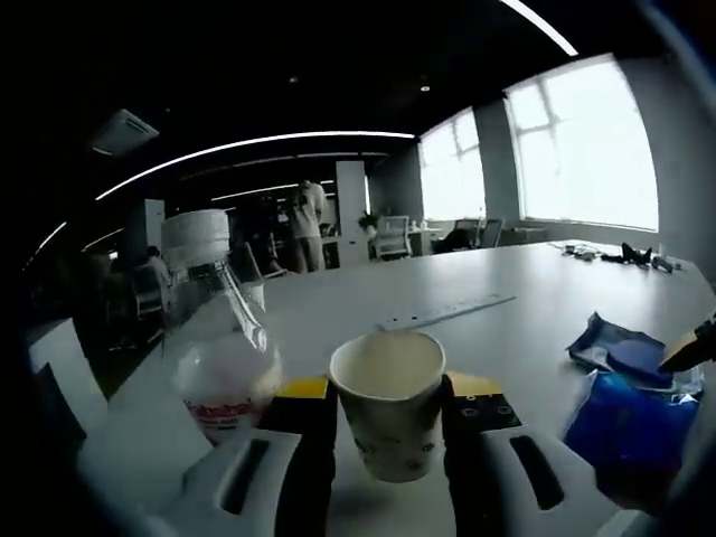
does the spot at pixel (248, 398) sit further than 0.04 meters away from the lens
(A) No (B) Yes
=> (B) Yes
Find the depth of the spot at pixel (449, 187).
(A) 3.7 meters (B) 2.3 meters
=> (A) 3.7 meters
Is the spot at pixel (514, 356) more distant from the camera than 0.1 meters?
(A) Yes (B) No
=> (A) Yes
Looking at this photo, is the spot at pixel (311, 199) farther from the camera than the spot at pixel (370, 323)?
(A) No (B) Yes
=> (B) Yes
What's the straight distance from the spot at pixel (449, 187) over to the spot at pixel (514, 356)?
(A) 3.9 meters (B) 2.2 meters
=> (A) 3.9 meters
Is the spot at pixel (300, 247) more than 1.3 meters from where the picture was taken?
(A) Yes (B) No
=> (A) Yes
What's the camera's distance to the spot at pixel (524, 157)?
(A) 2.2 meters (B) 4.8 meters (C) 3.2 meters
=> (A) 2.2 meters
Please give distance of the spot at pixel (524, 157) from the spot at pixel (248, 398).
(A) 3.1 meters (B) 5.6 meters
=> (A) 3.1 meters
